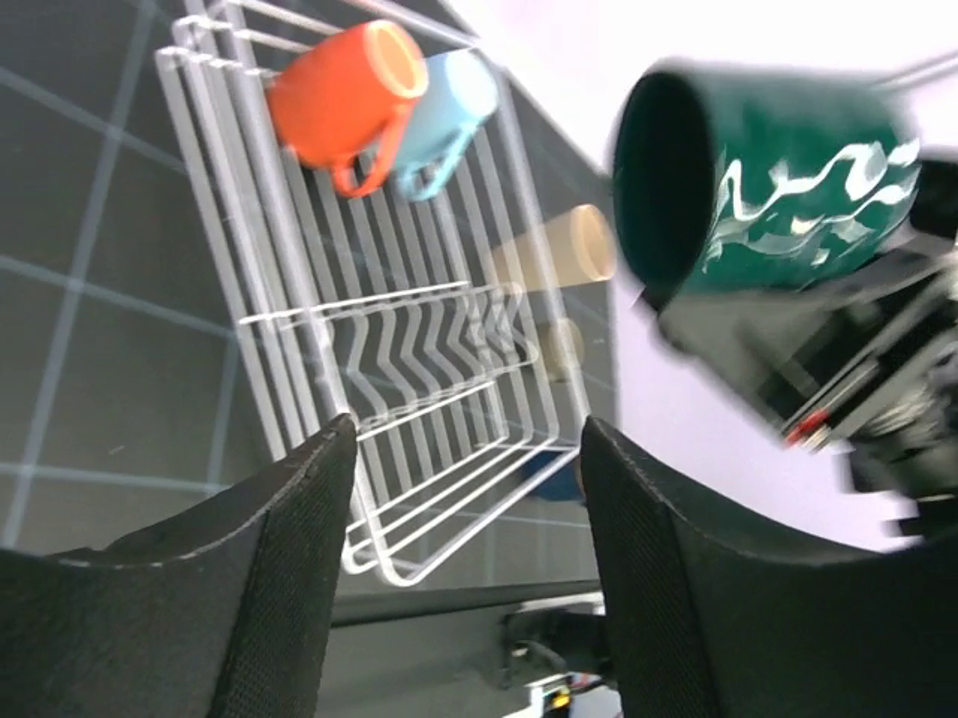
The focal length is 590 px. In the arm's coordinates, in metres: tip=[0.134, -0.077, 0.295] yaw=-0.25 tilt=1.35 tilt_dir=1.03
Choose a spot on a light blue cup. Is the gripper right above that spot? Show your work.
Light blue cup: at (460, 97)
Where the gripper would land: (42, 502)
Gap right in the picture ≈ 0.187 m
Gap up in the picture ≈ 0.335 m
Picture right, in the arm's axes = (cos(yaw), sin(yaw)) = (cos(-0.25), sin(-0.25)) = (0.969, -0.247)
Picture up, in the arm's axes = (-sin(yaw), cos(yaw)) = (0.247, 0.969)
Move = gap right * picture right + gap up * picture up = 0.187 * (0.969, -0.247) + 0.335 * (0.247, 0.969) = (0.264, 0.278) m
New position = tip + move = (0.134, -0.077) + (0.264, 0.278) = (0.398, 0.201) m
Distance to move = sqrt(0.264^2 + 0.278^2) = 0.383 m
Lined up (within 0.02 m)? 0.383 >= 0.02, so no
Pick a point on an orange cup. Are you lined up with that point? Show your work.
Orange cup: at (348, 96)
Where the gripper would land: (42, 502)
Gap right in the picture ≈ 0.100 m
Gap up in the picture ≈ 0.291 m
Picture right, in the arm's axes = (cos(yaw), sin(yaw)) = (cos(-0.25), sin(-0.25)) = (0.969, -0.247)
Picture up, in the arm's axes = (-sin(yaw), cos(yaw)) = (0.247, 0.969)
Move = gap right * picture right + gap up * picture up = 0.100 * (0.969, -0.247) + 0.291 * (0.247, 0.969) = (0.169, 0.257) m
New position = tip + move = (0.134, -0.077) + (0.169, 0.257) = (0.303, 0.180) m
Distance to move = sqrt(0.169^2 + 0.257^2) = 0.308 m
Lined up (within 0.02 m)? 0.308 >= 0.02, so no
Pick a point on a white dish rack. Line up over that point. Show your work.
White dish rack: at (374, 313)
Where the gripper would land: (42, 502)
Gap right in the picture ≈ 0.225 m
Gap up in the picture ≈ 0.186 m
Picture right, in the arm's axes = (cos(yaw), sin(yaw)) = (cos(-0.25), sin(-0.25)) = (0.969, -0.247)
Picture up, in the arm's axes = (-sin(yaw), cos(yaw)) = (0.247, 0.969)
Move = gap right * picture right + gap up * picture up = 0.225 * (0.969, -0.247) + 0.186 * (0.247, 0.969) = (0.264, 0.125) m
New position = tip + move = (0.134, -0.077) + (0.264, 0.125) = (0.398, 0.048) m
Distance to move = sqrt(0.264^2 + 0.125^2) = 0.292 m
Already lined up (within 0.02 m)? 0.292 >= 0.02, so no
